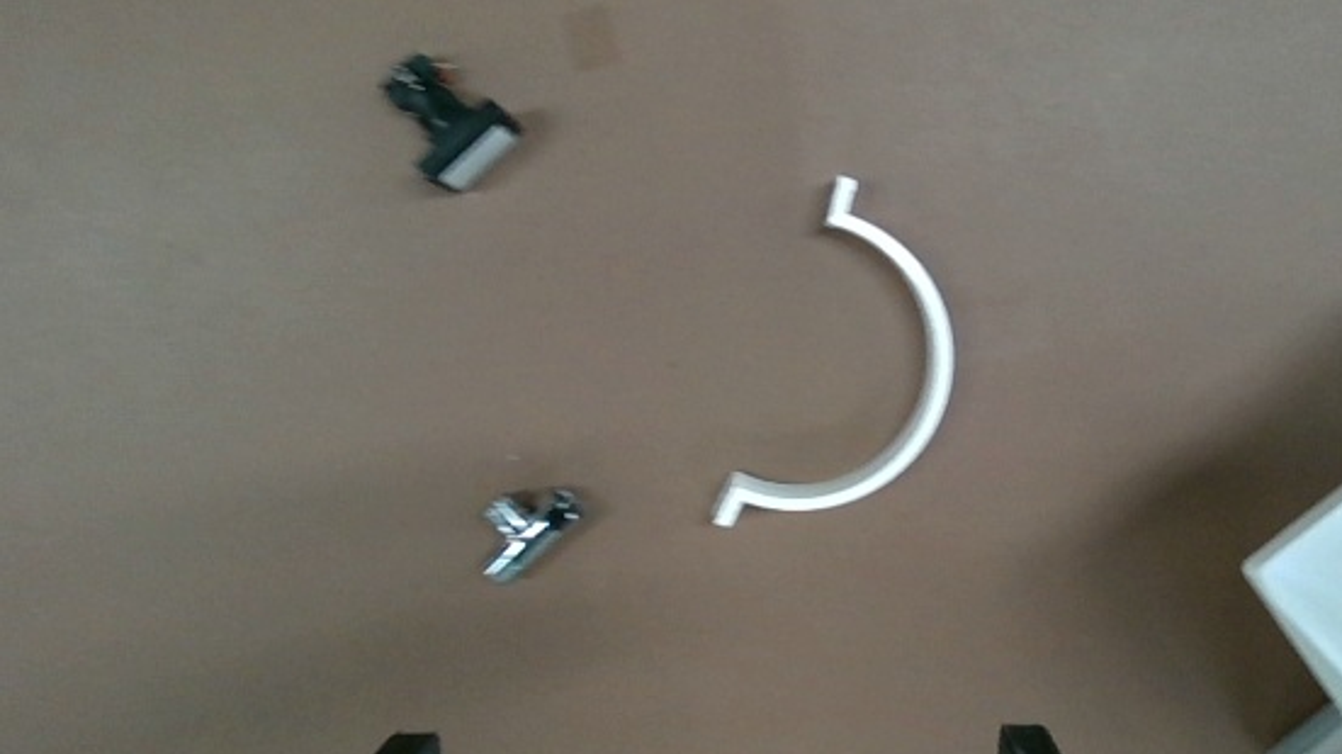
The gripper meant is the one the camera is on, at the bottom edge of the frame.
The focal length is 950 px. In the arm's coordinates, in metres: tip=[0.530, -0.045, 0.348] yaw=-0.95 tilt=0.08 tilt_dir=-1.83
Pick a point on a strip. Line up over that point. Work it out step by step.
Strip: at (942, 363)
Going straight down, the gripper lands at: (732, 411)
Offset right in the picture: about 0.111 m
Offset up in the picture: about 0.025 m
Picture right, in the arm's axes = (cos(yaw), sin(yaw)) = (cos(-0.95), sin(-0.95)) = (0.582, -0.813)
Picture up, in the arm's axes = (-sin(yaw), cos(yaw)) = (0.813, 0.582)
Move = offset right * picture right + offset up * picture up = 0.111 * (0.582, -0.813) + 0.025 * (0.813, 0.582) = (0.085, -0.076) m
New position = tip + move = (0.530, -0.045) + (0.085, -0.076) = (0.615, -0.121) m
Distance to move = sqrt(0.085^2 + (-0.076)^2) = 0.114 m
Already lined up (within 0.02 m)? 0.114 >= 0.02, so no
